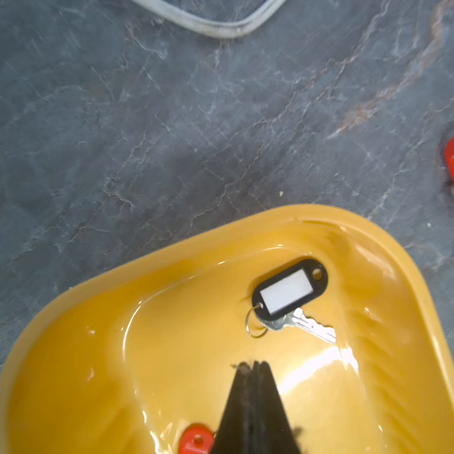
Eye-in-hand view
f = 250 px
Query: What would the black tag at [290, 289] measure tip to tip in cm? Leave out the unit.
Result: 4.7
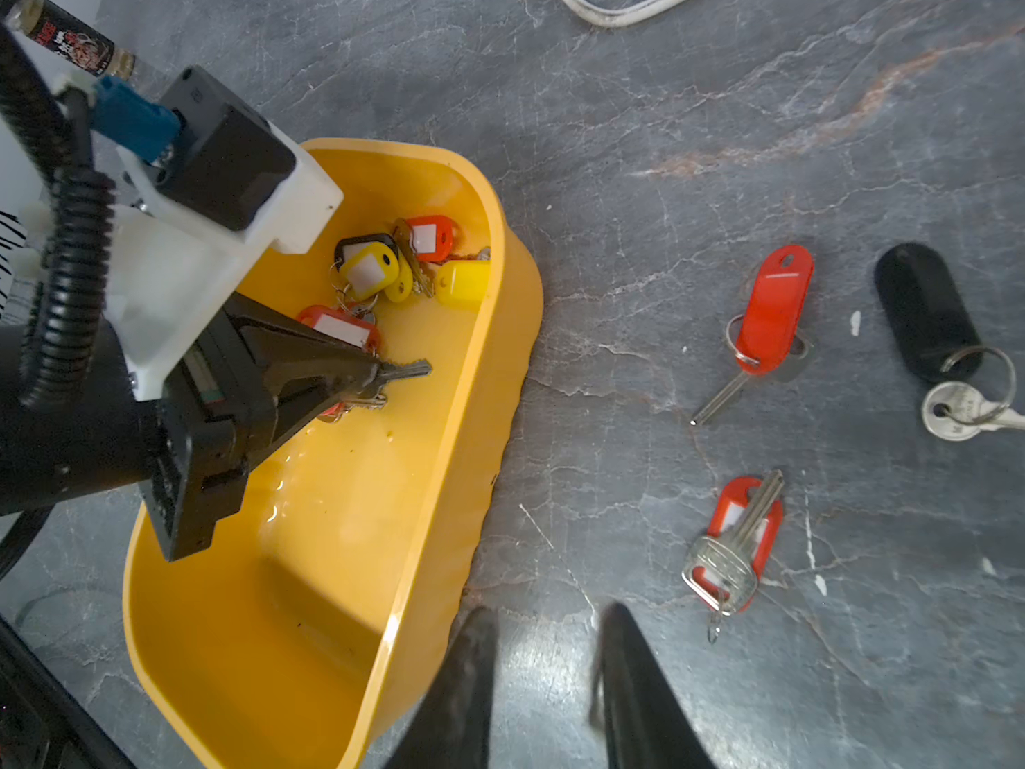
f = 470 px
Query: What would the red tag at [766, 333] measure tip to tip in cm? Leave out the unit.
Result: 4.9
